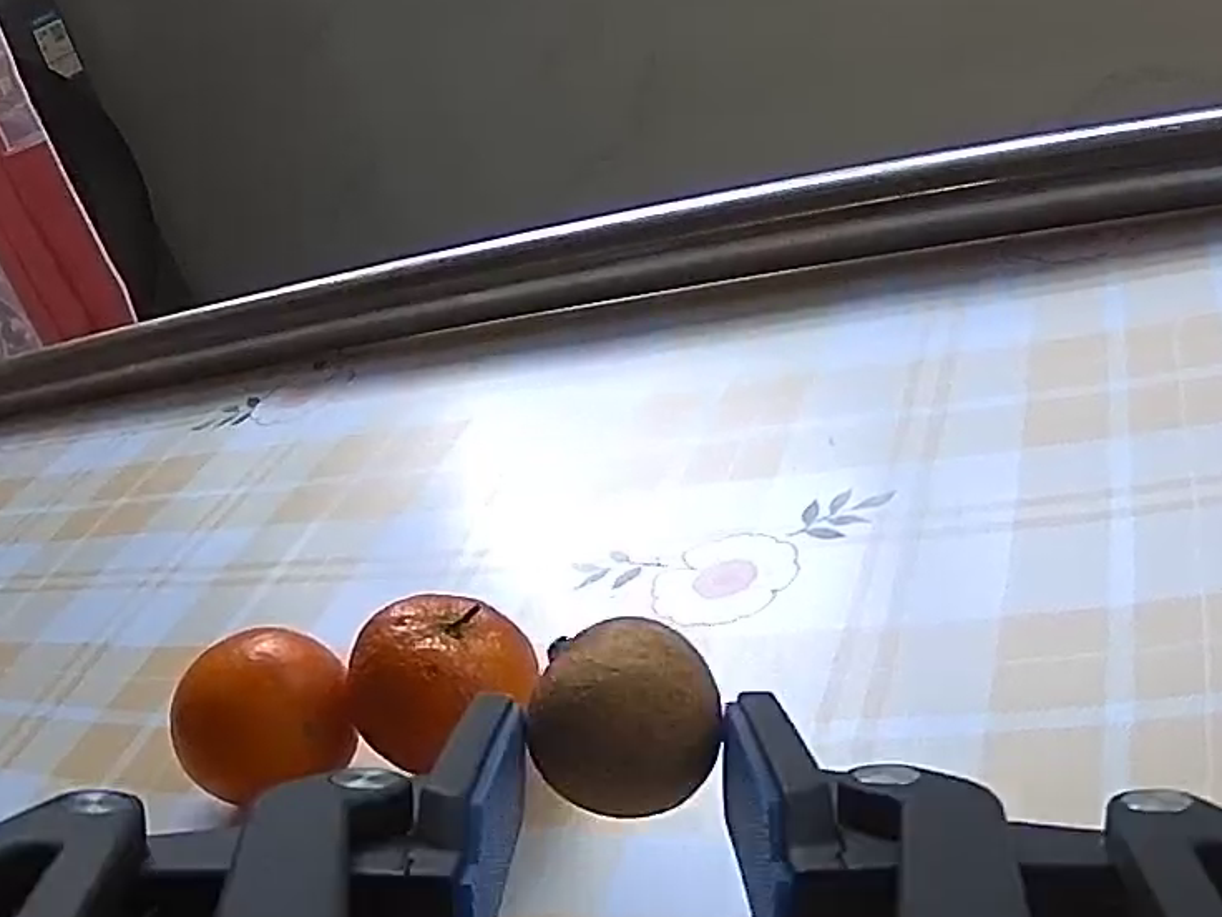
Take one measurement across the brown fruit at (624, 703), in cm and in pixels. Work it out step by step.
Actual size ≈ 2.5 cm
Edges: (624, 617), (624, 819)
Size in the image = 819 - 617 = 202 px
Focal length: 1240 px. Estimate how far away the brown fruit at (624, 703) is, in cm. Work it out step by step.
Depth = focal length · actual size / size in the image = 1240 · 2.5 / 202 = 15.3 cm
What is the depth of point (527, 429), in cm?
34.5
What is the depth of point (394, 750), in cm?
21.3
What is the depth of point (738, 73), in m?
1.377
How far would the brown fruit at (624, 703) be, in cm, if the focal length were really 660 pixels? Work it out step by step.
Depth = focal length · actual size / size in the image = 660 · 2.5 / 202 = 8.2 cm
